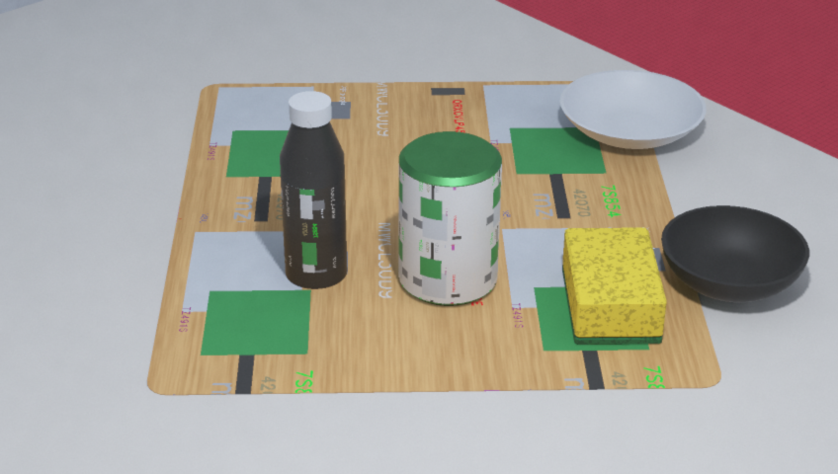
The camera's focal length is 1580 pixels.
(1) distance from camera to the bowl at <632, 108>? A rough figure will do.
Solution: 141 centimetres
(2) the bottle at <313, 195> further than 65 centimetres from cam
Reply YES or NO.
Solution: YES
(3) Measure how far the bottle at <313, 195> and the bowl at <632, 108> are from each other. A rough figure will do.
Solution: 39 centimetres
